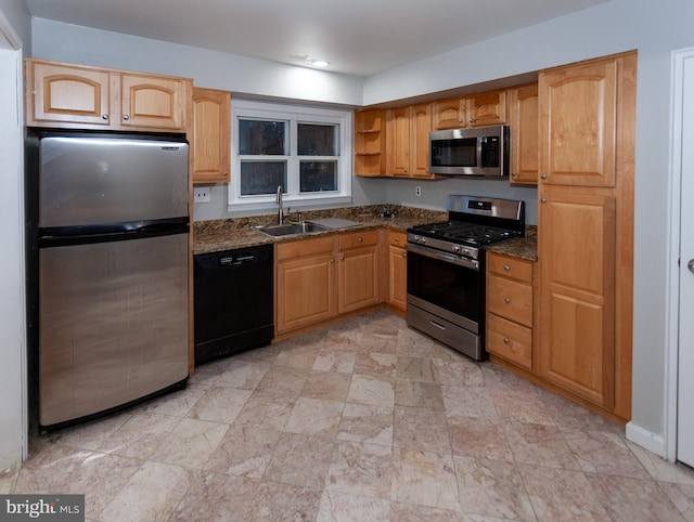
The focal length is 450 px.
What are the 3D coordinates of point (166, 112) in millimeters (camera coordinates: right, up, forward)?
(-1078, 890, 2701)

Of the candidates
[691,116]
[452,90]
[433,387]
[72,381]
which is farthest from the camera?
[452,90]

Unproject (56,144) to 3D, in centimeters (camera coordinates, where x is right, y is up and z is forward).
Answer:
(-144, 58, 225)

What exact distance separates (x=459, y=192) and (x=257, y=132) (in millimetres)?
1943

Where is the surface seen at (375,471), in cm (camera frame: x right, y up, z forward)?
(14, -100, 214)

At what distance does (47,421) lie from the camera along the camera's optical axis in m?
2.38

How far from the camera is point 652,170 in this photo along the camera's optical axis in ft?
7.16

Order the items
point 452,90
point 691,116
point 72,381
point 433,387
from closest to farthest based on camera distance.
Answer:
point 691,116 → point 72,381 → point 433,387 → point 452,90

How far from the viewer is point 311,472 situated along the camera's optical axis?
7.03ft

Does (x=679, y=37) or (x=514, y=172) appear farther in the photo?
(x=514, y=172)

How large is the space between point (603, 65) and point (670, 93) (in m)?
0.44

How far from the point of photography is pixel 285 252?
3645 mm

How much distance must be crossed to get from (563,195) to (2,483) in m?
3.21

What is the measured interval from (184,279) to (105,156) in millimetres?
836

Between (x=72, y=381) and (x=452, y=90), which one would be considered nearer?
(x=72, y=381)

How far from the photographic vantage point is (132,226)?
2521mm

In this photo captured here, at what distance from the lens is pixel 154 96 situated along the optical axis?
2648 mm

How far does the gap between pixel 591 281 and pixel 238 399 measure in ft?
7.26

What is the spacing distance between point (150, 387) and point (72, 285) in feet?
2.54

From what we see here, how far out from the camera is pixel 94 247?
2.40 metres

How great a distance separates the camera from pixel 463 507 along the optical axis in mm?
1906

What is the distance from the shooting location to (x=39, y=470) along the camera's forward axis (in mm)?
2141

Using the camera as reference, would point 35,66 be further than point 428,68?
No
